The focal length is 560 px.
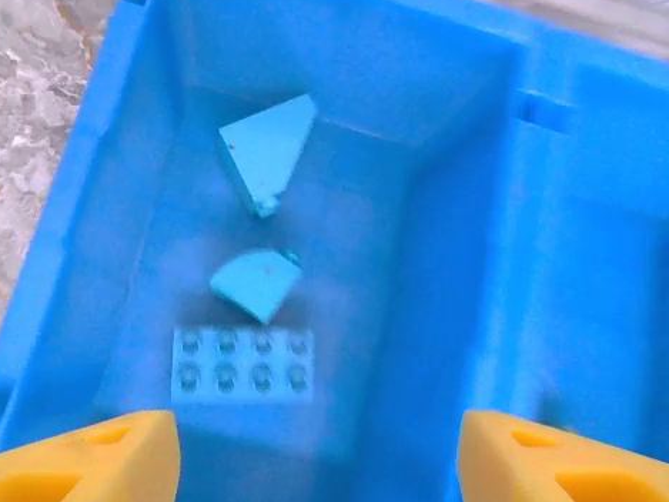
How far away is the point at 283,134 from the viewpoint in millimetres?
259

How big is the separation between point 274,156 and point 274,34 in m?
0.055

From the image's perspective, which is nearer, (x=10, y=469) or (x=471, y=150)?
(x=10, y=469)

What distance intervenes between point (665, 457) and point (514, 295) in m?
0.172

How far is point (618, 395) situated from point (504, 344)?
0.543ft

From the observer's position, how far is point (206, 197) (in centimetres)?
28.0

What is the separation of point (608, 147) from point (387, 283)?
0.123 m

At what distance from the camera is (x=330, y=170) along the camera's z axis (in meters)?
0.294

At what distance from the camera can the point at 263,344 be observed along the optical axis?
25.4 cm

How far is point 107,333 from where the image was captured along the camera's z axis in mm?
242

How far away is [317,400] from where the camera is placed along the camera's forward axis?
0.904 feet

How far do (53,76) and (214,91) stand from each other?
83mm

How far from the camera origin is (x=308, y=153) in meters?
0.293

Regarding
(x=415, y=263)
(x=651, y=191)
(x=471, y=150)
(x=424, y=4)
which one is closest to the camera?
(x=424, y=4)

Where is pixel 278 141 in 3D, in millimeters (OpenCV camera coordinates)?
(-26, -51, 258)

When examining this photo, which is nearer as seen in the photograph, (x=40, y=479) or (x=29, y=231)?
(x=40, y=479)

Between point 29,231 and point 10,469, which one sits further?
point 29,231

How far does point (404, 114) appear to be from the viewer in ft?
0.891

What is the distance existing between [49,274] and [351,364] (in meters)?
0.161

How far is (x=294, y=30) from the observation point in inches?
8.74

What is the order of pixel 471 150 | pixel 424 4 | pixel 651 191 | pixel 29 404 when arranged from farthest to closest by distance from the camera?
pixel 651 191, pixel 471 150, pixel 424 4, pixel 29 404

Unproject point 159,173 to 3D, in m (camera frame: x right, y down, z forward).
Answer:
(-0.083, -0.037, 0.261)

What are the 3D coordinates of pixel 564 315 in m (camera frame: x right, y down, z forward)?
(0.124, 0.035, 0.309)
